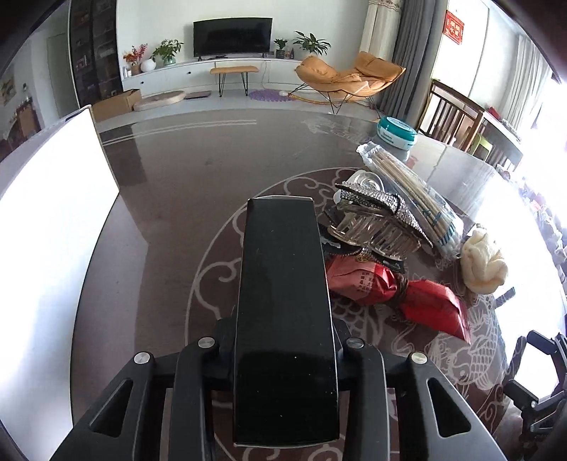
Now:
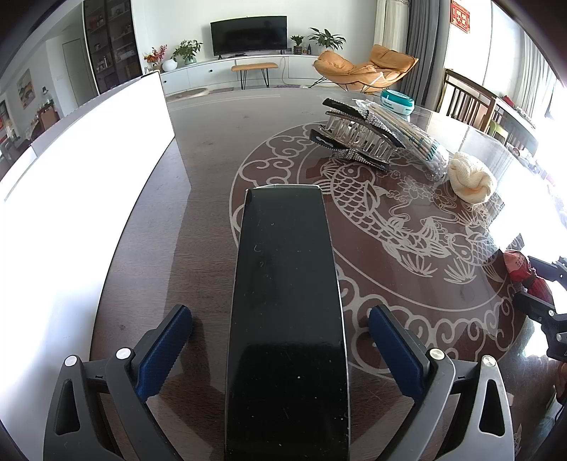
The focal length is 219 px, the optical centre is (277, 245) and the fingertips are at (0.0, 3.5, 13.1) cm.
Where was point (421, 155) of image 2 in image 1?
[435, 236]
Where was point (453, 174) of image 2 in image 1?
[468, 265]
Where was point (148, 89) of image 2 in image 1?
[84, 133]
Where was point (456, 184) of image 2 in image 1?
[469, 277]
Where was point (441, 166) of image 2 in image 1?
[455, 248]
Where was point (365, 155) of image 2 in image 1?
[379, 255]
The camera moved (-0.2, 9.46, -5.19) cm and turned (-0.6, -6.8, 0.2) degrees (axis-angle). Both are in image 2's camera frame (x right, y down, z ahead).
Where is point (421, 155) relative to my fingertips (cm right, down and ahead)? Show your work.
Same point in image 1: (435, 236)
Lens distortion: too large to triangulate
Depth by eye ≈ 19.8 cm
Right of the camera ≈ 16.8 cm
Down from the camera ≈ -10.5 cm
Offset = (right, down, depth) − fingertips = (16.8, -10.5, 19.8) − (0.0, 3.5, 13.1) = (16.8, -14.0, 6.7) cm
Between the fingers? no
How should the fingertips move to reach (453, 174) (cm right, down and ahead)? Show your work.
Same point in image 1: (468, 265)
Lens distortion: too large to triangulate
Depth by eye ≈ 17.4 cm
Right of the camera ≈ 19.4 cm
Down from the camera ≈ -7.9 cm
Offset = (right, down, depth) − fingertips = (19.4, -7.9, 17.4) − (0.0, 3.5, 13.1) = (19.4, -11.4, 4.3) cm
Between the fingers? no
